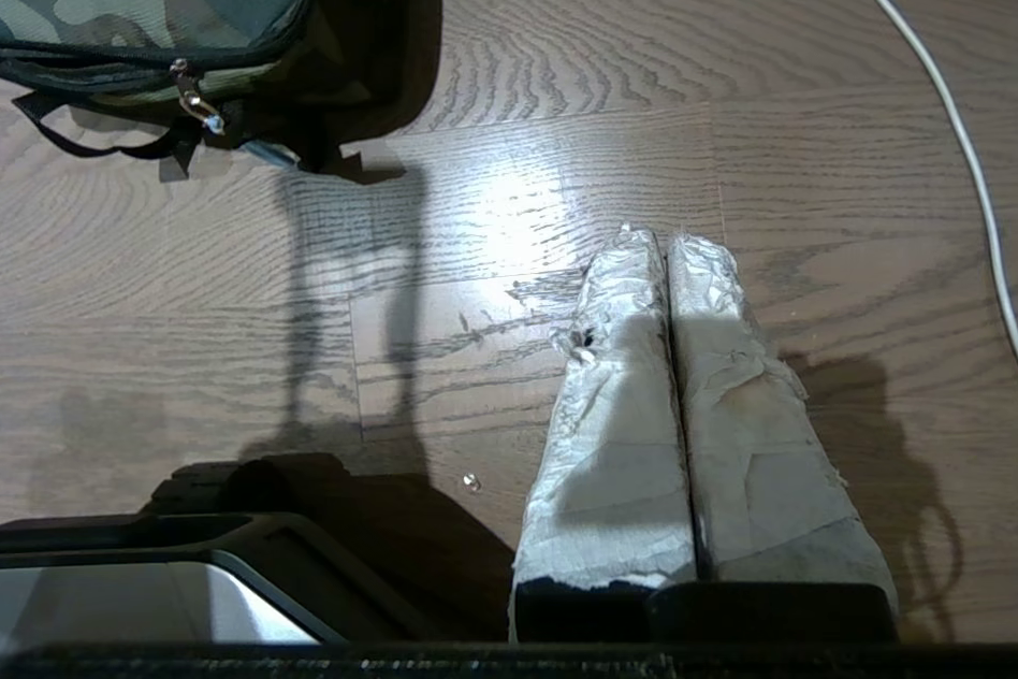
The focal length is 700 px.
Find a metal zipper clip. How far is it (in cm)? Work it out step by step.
Location: (195, 105)
Edge pixels: (171, 64), (216, 134)
Apparent size = √((216 − 171)² + (134 − 64)²) = 83 px
True size ≈ 5.7 cm
Depth = focal length × true size / apparent size = 700 × 5.7 / 83 = 48.1 cm
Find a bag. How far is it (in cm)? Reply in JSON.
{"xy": [186, 16], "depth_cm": 43.9}
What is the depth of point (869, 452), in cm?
57.3
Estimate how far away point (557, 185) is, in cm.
59.1
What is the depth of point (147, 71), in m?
0.455
